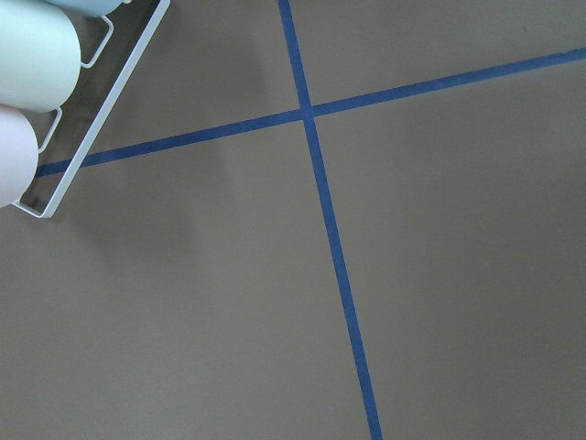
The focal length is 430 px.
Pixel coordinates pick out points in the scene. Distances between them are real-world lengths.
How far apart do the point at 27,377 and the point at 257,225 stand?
0.819 ft

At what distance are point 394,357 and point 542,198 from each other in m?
0.194

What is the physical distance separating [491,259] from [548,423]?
15.5 cm

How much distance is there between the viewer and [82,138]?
0.383m

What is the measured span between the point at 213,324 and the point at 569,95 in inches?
14.89

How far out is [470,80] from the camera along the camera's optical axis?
15.01 inches

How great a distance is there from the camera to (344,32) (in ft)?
1.256

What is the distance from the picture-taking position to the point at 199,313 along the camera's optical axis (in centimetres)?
38.3

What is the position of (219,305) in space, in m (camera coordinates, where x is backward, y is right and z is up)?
(-0.382, -0.067, -0.075)

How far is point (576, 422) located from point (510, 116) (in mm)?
279

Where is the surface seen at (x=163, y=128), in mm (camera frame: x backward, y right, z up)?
(-384, -117, 84)

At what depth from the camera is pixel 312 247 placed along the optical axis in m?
0.382

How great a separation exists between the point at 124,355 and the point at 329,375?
0.184m

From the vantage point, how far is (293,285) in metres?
0.382

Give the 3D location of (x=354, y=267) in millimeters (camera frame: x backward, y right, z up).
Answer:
(-381, 55, -40)

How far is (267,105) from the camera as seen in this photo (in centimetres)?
38.3

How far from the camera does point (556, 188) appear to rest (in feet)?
1.245

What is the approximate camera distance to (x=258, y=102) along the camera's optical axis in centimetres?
38.3
